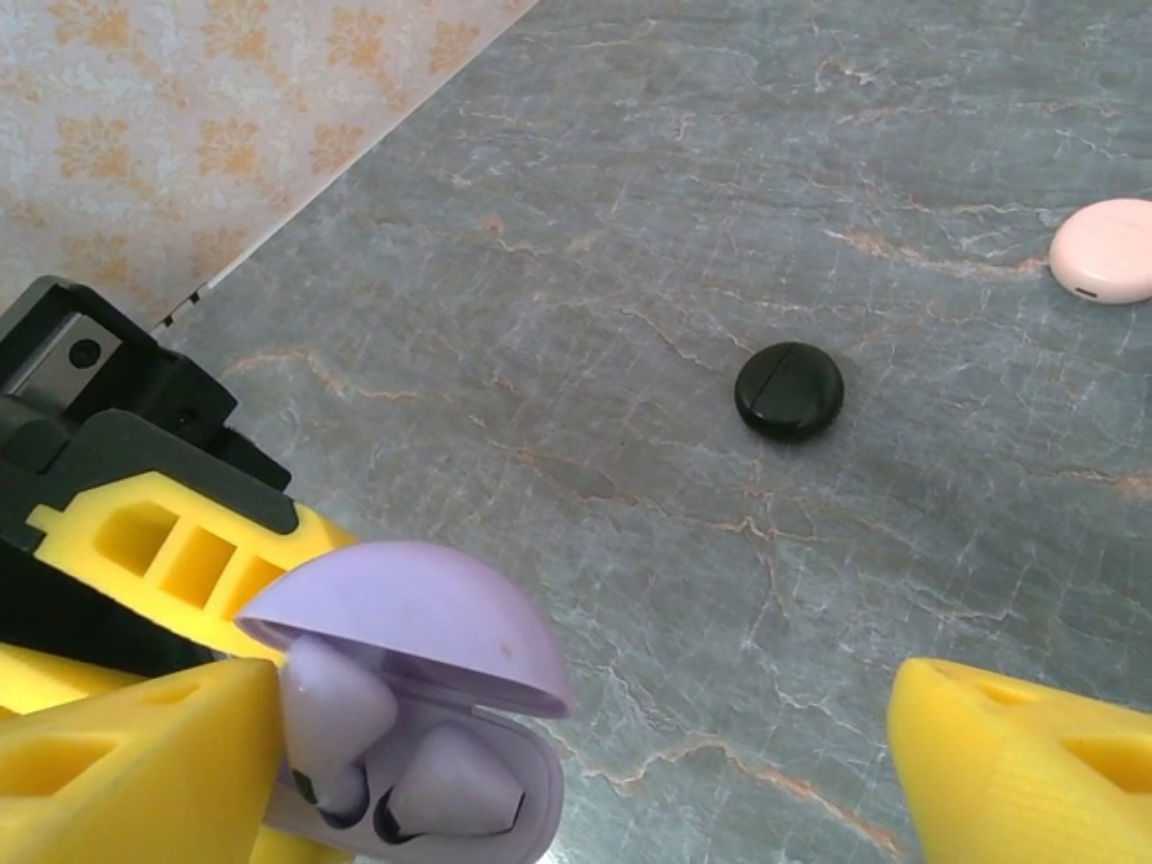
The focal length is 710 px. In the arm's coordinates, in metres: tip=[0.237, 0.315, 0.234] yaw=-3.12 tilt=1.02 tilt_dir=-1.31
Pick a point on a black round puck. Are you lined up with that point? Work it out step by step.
Black round puck: at (789, 387)
Spot straight below the gripper: (586, 690)
Offset right in the picture ≈ 0.026 m
Offset up in the picture ≈ 0.158 m
Picture right, in the arm's axes = (cos(yaw), sin(yaw)) = (cos(-3.12), sin(-3.12)) = (-1.000, -0.022)
Picture up, in the arm's axes = (-sin(yaw), cos(yaw)) = (0.022, -1.000)
Move = offset right × picture right + offset up × picture up = 0.026 × (-1.000, -0.022) + 0.158 × (0.022, -1.000) = (-0.023, -0.159) m
Goal = tip + move = (0.237, 0.315) + (-0.023, -0.159) = (0.214, 0.156) m
Distance to move = √((-0.023)² + (-0.159)²) = 0.161 m
Lined up (within 0.02 m)? 0.161 ≥ 0.02, so no
